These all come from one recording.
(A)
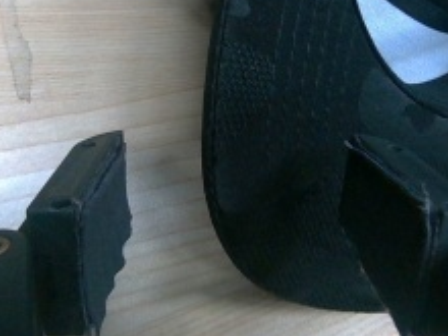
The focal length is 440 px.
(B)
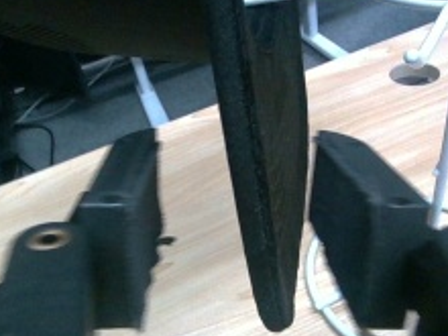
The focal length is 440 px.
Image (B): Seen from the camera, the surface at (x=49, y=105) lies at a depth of 188.6 centimetres.
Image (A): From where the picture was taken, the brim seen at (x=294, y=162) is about 11.6 centimetres away.
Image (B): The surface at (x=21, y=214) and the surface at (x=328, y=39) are 167.9 centimetres apart.
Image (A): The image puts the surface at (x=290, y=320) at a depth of 15.5 centimetres.
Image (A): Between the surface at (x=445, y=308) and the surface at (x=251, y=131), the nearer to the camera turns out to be the surface at (x=445, y=308).
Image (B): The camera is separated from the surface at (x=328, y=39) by 186.2 centimetres.
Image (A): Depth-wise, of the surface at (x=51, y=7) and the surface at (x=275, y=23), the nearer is the surface at (x=275, y=23).
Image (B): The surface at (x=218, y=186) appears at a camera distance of 40.2 centimetres.
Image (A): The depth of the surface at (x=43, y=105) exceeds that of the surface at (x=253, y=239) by 5.2 centimetres.
